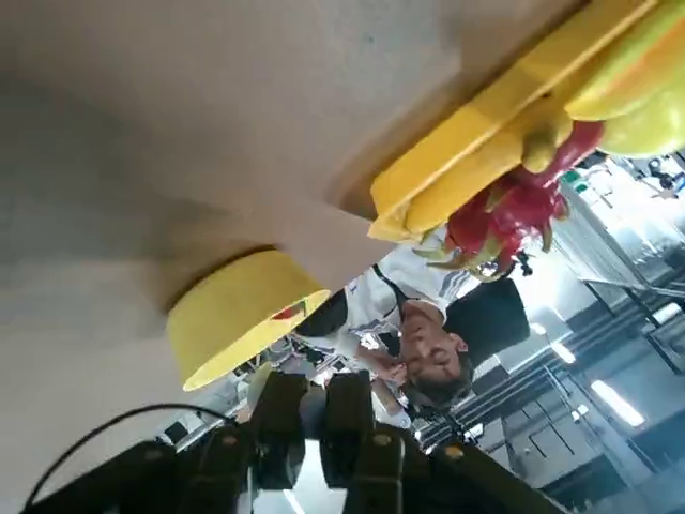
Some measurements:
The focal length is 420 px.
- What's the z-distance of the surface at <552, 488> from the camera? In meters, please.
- 4.920 meters from the camera.
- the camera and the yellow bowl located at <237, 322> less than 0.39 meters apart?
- Yes.
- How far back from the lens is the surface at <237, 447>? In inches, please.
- Close to 3.8 inches.
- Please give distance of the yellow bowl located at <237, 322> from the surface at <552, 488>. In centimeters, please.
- Around 597.0 centimeters, point to point.
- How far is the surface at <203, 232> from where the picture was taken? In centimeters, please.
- It's about 21.0 centimeters away.
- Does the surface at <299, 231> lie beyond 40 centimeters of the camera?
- No.
